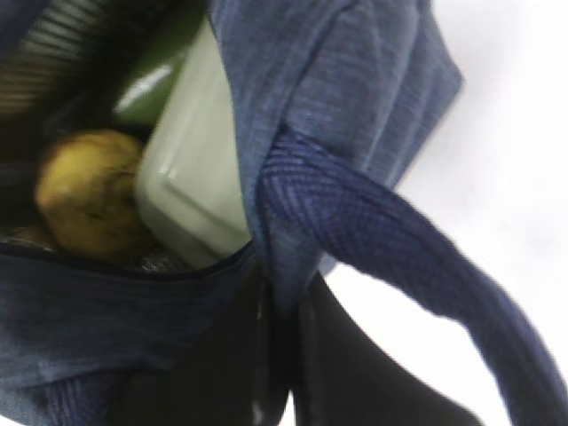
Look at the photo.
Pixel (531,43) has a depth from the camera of 10 in.
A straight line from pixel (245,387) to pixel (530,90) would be 10 in long.
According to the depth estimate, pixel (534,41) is 10 in from the camera.
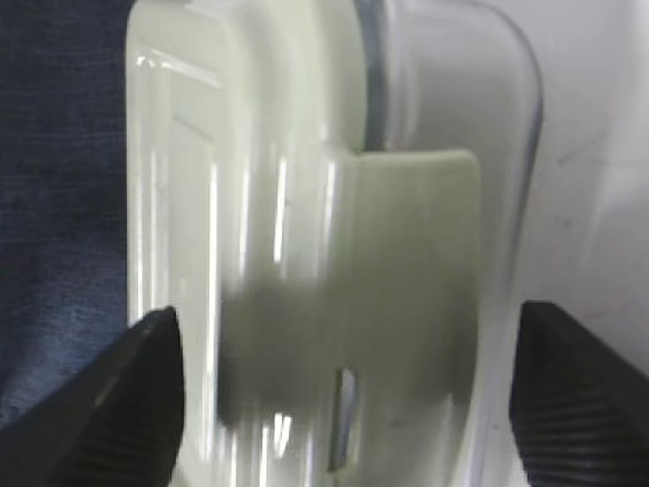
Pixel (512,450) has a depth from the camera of 6 in.
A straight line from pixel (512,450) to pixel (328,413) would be 3 in long.
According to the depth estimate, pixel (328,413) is 4 in from the camera.
